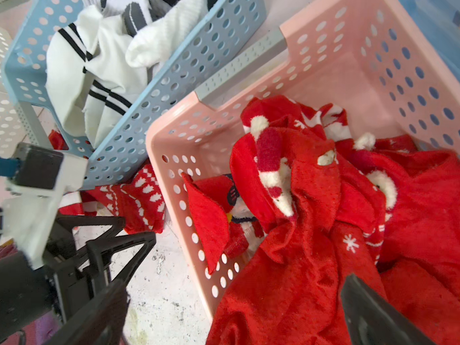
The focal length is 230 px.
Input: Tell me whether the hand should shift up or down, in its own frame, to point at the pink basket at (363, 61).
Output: Up
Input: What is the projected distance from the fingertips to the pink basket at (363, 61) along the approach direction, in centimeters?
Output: 16.2 centimeters
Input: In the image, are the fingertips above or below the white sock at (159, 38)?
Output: Below
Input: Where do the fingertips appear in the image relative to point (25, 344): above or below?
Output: Above
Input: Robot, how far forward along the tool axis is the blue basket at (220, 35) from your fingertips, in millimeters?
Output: 177 millimeters
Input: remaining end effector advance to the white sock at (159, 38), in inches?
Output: 6.1 inches
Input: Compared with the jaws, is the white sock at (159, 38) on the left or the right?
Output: Left
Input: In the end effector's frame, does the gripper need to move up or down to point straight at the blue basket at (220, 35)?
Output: Up
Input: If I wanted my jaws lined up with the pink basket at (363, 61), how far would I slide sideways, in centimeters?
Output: 11.9 centimeters right
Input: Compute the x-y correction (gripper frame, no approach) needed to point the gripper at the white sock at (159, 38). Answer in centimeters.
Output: 6.4 centimeters left and 9.1 centimeters up
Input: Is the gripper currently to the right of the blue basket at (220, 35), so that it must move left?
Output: Yes
